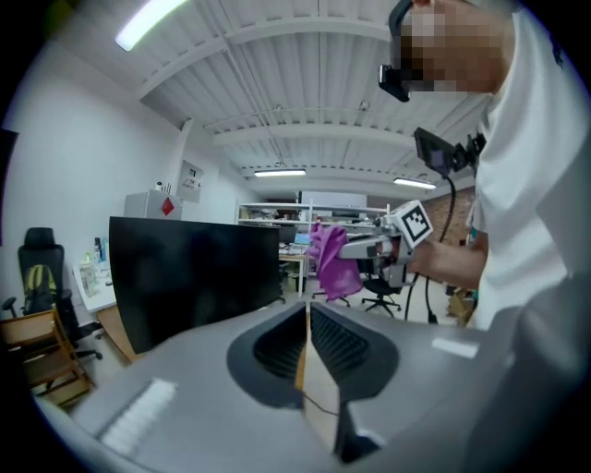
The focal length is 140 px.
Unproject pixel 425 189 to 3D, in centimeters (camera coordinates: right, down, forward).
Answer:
(356.1, -127.5, 301.7)

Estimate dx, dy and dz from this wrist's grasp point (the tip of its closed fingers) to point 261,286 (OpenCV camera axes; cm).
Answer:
(-15.4, 15.4, 42.0)

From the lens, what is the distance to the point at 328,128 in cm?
171.5

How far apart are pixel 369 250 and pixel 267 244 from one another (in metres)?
0.438

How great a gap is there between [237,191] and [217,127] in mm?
1674

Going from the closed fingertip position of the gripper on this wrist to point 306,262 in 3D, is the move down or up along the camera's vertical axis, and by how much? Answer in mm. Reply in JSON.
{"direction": "down", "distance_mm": 501}

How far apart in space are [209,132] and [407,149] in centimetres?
351.9

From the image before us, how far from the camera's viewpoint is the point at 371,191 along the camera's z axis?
3.272m

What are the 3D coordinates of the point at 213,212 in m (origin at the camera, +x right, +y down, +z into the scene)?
(-1.568, -0.430, 2.344)

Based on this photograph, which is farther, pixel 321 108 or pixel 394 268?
pixel 321 108

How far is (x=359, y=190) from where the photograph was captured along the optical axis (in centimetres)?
331.9

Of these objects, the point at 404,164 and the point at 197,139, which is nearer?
the point at 197,139

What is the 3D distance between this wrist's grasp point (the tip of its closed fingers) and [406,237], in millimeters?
190

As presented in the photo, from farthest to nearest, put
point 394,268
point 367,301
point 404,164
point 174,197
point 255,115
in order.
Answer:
point 404,164 > point 367,301 > point 255,115 > point 174,197 > point 394,268

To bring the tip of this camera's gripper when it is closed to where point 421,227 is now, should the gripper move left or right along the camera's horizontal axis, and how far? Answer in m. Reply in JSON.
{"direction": "right", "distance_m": 0.198}

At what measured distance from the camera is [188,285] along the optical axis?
0.313 meters

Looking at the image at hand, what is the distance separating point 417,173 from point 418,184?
602mm

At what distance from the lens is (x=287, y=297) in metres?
2.218

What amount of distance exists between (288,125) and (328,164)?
60.53 inches

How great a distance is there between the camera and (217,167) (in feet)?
7.396

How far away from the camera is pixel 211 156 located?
2.022 meters

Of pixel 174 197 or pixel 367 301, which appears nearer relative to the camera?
pixel 174 197

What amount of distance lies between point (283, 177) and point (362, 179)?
6.630 ft

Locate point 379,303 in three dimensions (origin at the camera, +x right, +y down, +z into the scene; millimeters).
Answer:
(1191, 999, 1750)

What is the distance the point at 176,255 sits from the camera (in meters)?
0.295

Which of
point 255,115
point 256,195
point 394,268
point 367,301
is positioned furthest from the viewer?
point 256,195

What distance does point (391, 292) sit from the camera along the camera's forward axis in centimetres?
155.9
